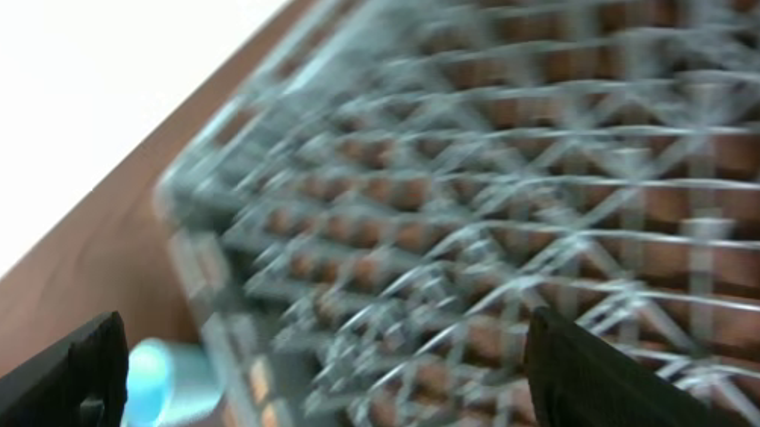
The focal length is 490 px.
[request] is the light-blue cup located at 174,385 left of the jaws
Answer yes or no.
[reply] Yes.
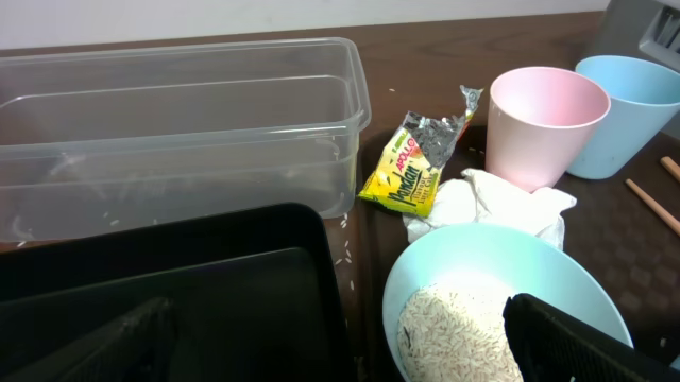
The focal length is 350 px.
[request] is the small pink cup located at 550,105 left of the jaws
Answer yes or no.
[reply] No.
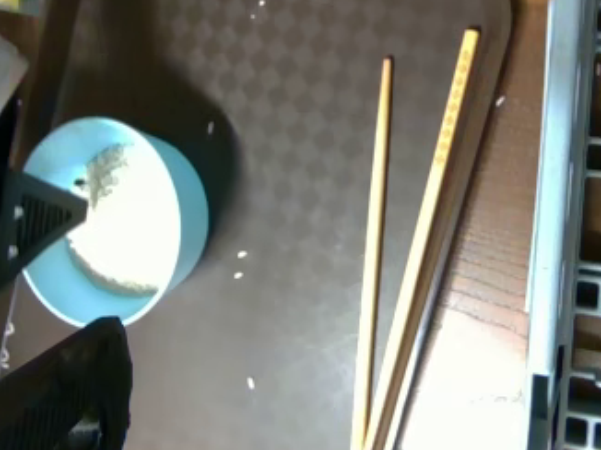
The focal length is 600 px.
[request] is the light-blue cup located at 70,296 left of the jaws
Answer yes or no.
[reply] Yes.
